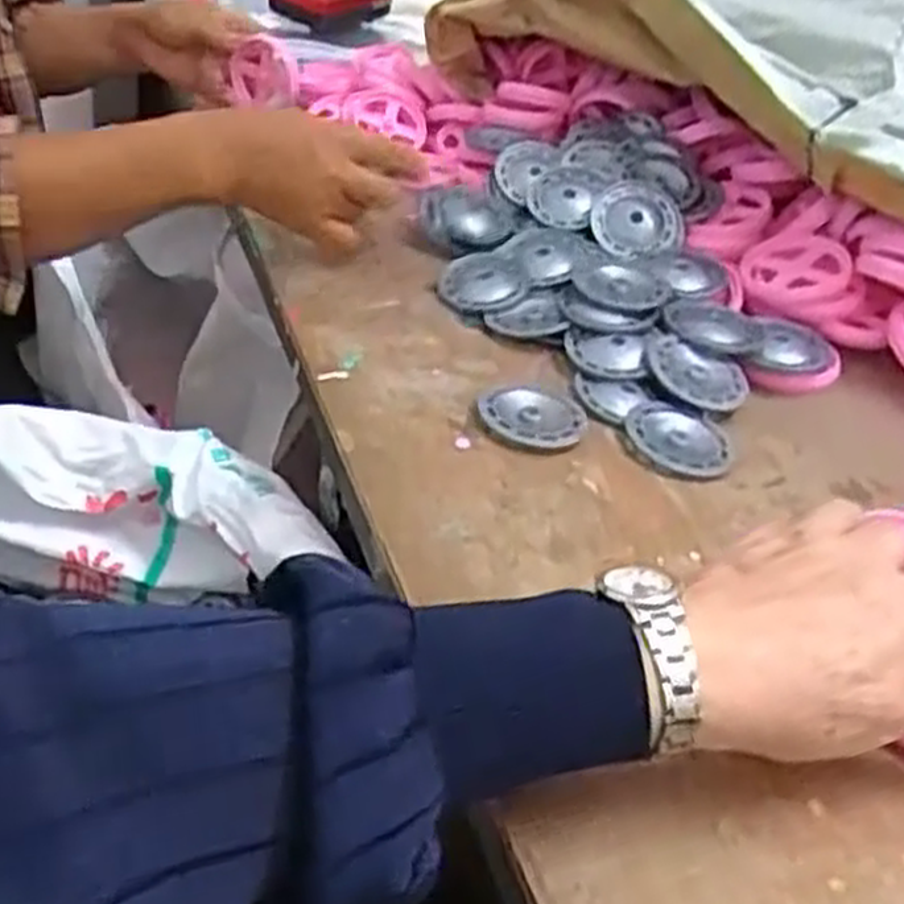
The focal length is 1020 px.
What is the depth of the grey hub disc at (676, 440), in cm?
53.9
